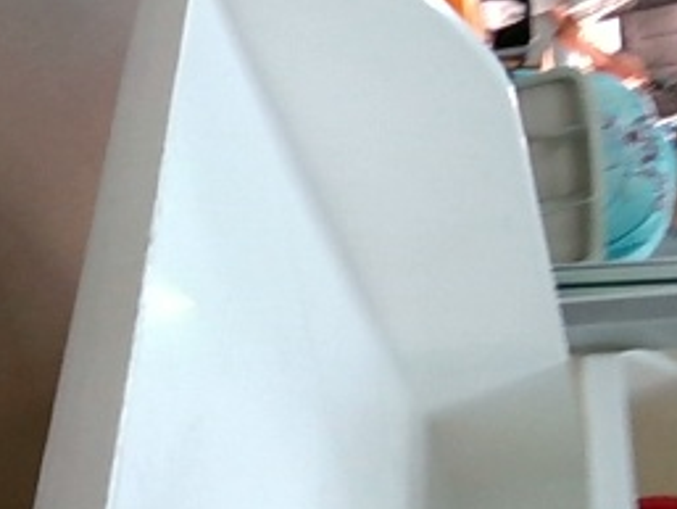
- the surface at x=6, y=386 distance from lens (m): 0.277
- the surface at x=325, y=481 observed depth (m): 0.264
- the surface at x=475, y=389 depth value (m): 0.348
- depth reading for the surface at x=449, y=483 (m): 0.348
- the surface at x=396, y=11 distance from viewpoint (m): 0.260
